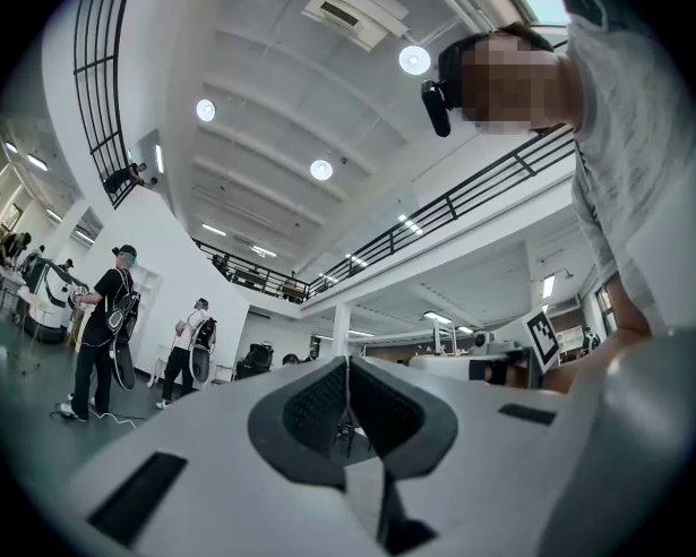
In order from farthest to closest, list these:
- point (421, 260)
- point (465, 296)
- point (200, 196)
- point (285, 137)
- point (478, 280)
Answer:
point (200, 196) → point (285, 137) → point (465, 296) → point (478, 280) → point (421, 260)

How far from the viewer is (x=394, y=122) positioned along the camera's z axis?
3.077 meters

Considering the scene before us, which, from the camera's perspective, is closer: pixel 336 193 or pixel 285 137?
pixel 285 137

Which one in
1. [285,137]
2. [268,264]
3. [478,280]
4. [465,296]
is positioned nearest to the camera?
[478,280]

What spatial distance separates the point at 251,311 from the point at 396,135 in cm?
665.6

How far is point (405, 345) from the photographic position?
6.946 m

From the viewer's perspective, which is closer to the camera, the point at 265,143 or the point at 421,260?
the point at 421,260

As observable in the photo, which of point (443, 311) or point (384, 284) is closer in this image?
point (384, 284)

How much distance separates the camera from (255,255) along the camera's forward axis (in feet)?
27.008

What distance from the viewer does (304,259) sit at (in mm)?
7295

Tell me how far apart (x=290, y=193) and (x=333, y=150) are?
7.186 ft

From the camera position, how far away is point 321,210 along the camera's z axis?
20.026 ft

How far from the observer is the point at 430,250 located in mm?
2173

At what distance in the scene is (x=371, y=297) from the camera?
3096 mm

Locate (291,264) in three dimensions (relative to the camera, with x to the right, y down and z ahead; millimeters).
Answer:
(-3038, -754, 8870)

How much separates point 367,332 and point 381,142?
6.519 meters

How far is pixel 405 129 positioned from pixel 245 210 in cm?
619.6

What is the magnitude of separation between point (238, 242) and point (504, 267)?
10.025 m

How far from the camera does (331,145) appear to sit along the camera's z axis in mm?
3840

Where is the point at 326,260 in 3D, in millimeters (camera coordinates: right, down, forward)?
(-991, -808, 7761)

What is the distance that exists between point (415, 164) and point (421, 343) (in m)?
6.395

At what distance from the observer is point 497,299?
3341mm

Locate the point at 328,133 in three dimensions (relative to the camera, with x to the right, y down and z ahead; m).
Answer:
(-0.508, -3.811, 3.618)
